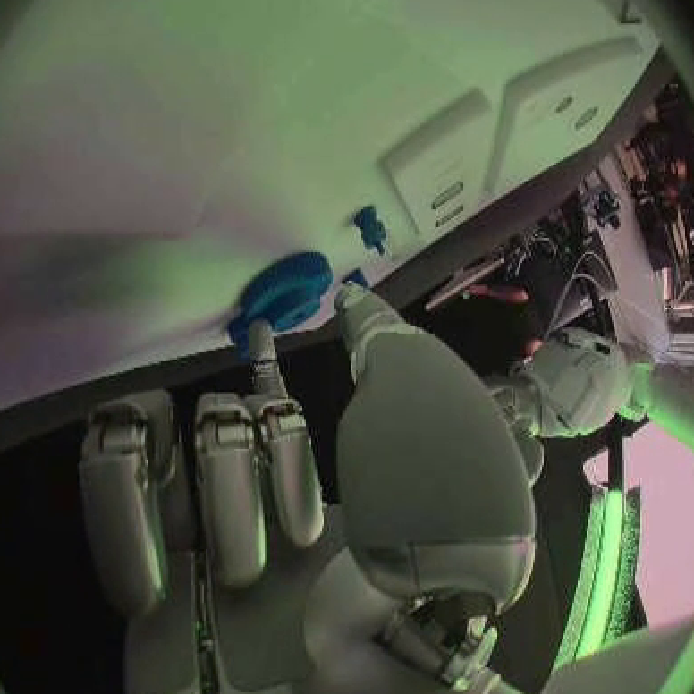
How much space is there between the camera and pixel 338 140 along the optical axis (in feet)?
0.236

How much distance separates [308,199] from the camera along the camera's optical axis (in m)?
0.094

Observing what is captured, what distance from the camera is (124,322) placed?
0.262ft

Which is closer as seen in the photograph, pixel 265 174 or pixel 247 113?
pixel 247 113

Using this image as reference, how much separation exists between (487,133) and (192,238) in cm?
13.6

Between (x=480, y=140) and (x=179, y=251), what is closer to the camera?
(x=179, y=251)

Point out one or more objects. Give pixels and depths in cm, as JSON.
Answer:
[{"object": "disc", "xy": [283, 290], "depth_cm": 13.0}]

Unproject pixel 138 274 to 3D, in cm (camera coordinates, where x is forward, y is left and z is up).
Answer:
(6.6, 7.5, 2.3)

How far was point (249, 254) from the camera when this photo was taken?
4.12 inches

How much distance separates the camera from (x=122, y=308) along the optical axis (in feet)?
0.238

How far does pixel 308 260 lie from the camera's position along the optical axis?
0.436ft

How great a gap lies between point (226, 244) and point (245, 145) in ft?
0.136

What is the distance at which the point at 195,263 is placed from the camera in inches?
3.35

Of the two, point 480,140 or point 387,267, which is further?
point 387,267

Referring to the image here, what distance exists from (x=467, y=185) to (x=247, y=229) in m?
0.133

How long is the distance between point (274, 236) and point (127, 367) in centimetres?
11.5

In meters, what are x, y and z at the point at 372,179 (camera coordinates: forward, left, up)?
(0.104, -0.013, 0.063)

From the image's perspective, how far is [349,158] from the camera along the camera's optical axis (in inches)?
3.28
